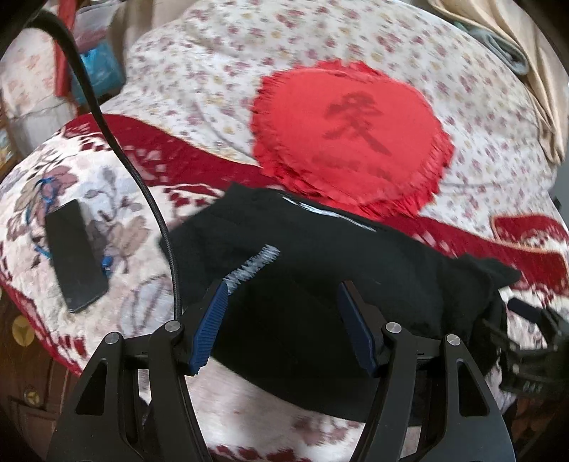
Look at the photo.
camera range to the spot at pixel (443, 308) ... 19.7 centimeters
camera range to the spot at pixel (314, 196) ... 34.5 centimeters
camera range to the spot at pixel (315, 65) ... 41.3 centimeters
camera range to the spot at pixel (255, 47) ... 41.8 centimeters
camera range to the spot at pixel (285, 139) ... 35.4 centimeters
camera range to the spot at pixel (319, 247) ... 25.6 centimeters
